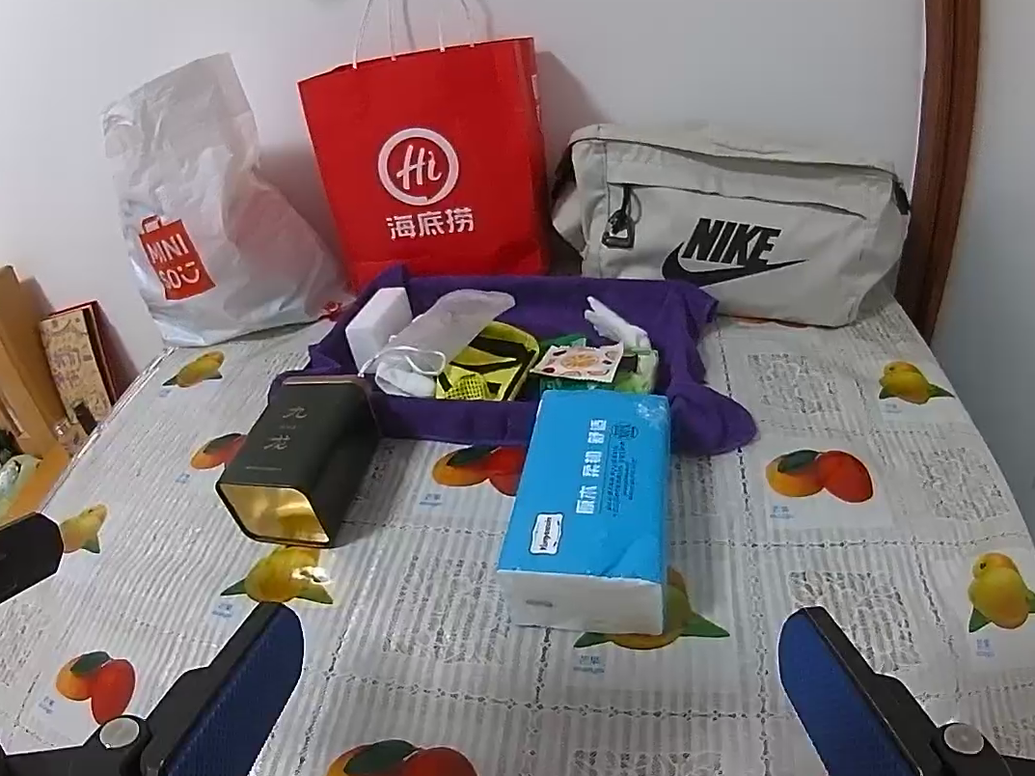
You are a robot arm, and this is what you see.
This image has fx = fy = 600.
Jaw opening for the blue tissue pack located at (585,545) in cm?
8.6 cm

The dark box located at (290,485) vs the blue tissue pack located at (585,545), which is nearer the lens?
The blue tissue pack

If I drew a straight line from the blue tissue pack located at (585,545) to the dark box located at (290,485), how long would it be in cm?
19.3 cm

